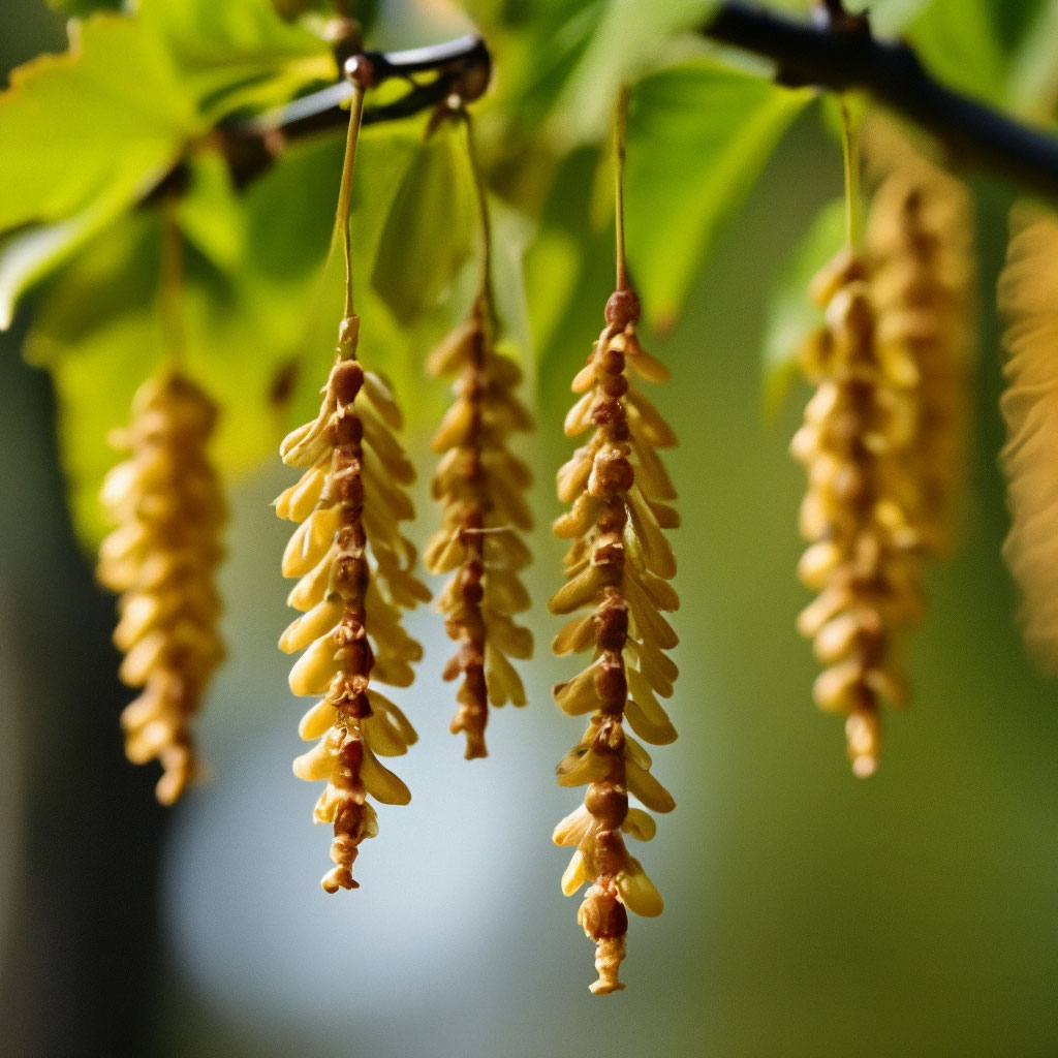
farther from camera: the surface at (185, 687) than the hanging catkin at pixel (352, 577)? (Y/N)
Y
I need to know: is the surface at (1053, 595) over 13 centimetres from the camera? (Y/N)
Y
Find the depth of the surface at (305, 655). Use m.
0.132 metres
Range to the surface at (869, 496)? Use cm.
16.3 centimetres
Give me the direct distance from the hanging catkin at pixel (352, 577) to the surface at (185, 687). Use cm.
5.5 centimetres
